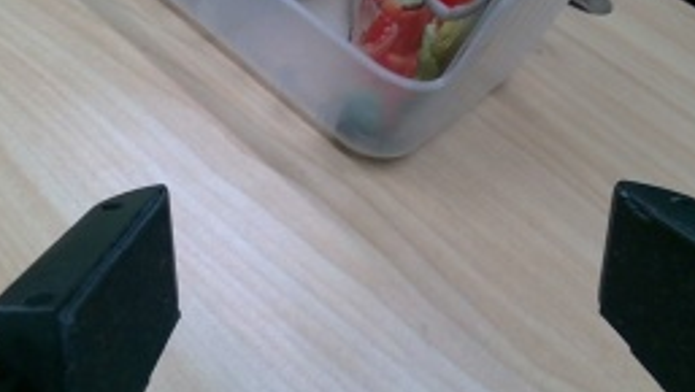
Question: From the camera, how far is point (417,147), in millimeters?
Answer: Roughly 244 mm.

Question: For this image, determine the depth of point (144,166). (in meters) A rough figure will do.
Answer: Roughly 0.21 m.

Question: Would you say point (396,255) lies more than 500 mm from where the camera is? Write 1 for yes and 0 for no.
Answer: 0

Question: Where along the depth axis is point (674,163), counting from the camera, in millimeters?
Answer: Roughly 303 mm.

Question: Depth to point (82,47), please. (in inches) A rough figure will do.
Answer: Roughly 10 in.

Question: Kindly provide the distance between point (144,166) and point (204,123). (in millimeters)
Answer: Roughly 32 mm.

